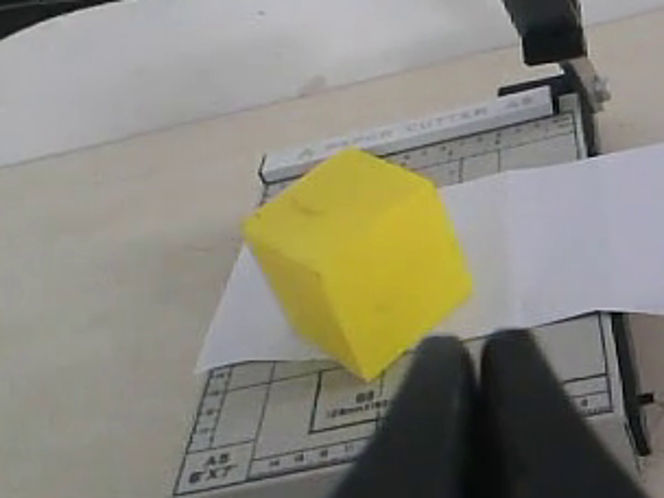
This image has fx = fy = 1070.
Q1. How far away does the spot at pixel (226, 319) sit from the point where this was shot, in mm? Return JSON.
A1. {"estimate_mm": 504}

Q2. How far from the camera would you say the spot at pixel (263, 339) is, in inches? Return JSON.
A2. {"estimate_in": 19.0}

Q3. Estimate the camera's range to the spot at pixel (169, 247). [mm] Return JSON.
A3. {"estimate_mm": 645}

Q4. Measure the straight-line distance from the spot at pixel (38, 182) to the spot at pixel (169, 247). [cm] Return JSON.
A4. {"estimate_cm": 17.1}

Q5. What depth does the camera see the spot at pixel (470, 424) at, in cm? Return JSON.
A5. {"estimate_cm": 9.9}

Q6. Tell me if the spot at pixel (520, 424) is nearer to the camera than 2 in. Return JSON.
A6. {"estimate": false}

